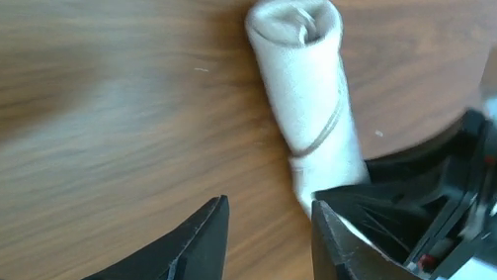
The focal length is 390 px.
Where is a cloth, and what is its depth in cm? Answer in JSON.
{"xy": [293, 27], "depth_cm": 20.8}
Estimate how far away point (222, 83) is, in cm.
22.6
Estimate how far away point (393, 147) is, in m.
0.423
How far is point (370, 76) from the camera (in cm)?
33.7
